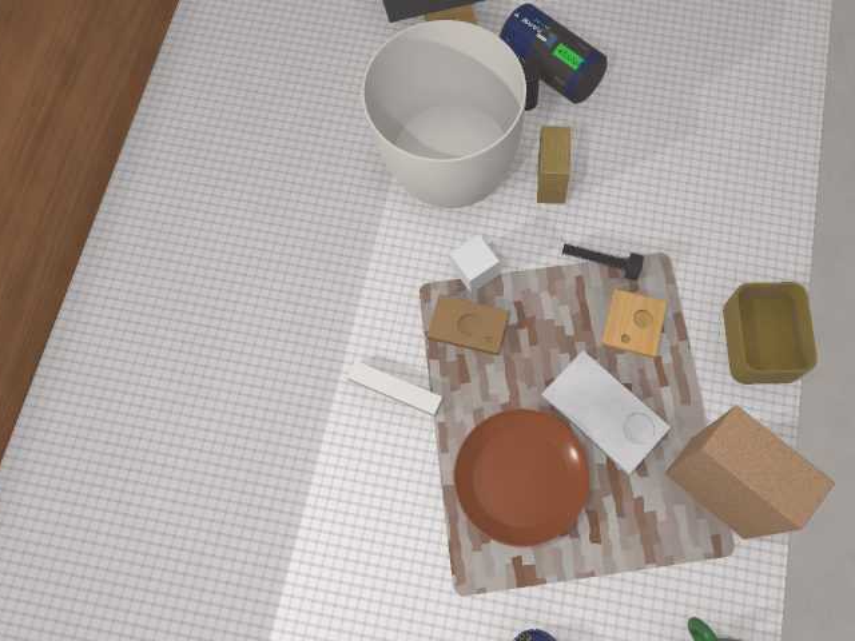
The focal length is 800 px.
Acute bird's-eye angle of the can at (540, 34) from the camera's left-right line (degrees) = 42
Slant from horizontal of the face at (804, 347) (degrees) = 90
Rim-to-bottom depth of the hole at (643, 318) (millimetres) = 6
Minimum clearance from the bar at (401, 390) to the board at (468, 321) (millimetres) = 56
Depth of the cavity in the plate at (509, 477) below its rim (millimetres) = 15
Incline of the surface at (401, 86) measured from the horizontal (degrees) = 83
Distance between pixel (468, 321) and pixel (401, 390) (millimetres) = 107
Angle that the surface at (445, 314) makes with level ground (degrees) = 0
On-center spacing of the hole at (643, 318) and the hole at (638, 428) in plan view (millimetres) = 123
